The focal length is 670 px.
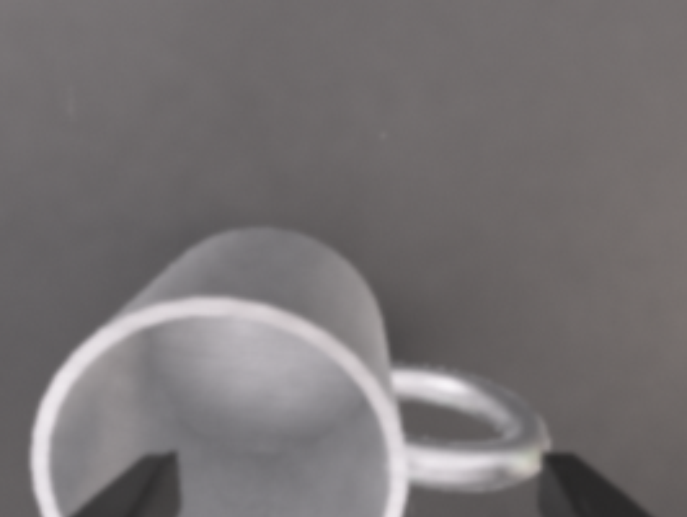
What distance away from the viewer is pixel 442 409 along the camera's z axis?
0.206m

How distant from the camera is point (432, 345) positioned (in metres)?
0.201

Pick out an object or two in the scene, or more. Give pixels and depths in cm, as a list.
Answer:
- mug (264,430): 20.3 cm

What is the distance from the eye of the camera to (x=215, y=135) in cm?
18.9

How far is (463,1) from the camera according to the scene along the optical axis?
0.595 feet

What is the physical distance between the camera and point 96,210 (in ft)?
0.633

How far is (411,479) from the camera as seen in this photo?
0.453 feet

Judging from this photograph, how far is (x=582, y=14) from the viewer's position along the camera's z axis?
18.2 centimetres
